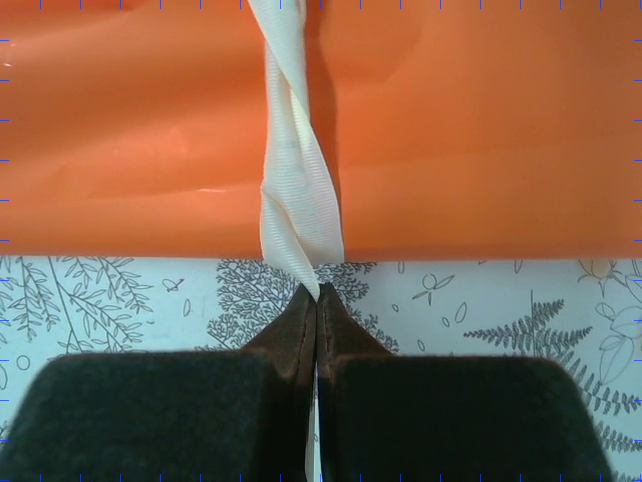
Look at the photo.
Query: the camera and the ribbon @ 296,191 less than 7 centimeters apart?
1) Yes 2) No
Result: 2) No
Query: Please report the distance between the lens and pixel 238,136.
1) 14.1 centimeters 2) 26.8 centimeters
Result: 1) 14.1 centimeters
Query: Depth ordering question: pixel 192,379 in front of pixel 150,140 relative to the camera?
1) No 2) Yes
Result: 2) Yes
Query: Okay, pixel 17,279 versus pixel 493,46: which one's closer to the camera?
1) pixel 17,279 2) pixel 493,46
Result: 2) pixel 493,46
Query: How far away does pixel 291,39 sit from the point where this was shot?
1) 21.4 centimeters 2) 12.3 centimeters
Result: 2) 12.3 centimeters
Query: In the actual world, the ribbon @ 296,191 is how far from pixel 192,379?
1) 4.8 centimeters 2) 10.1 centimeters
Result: 2) 10.1 centimeters
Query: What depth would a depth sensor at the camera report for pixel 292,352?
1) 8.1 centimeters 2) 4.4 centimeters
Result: 1) 8.1 centimeters
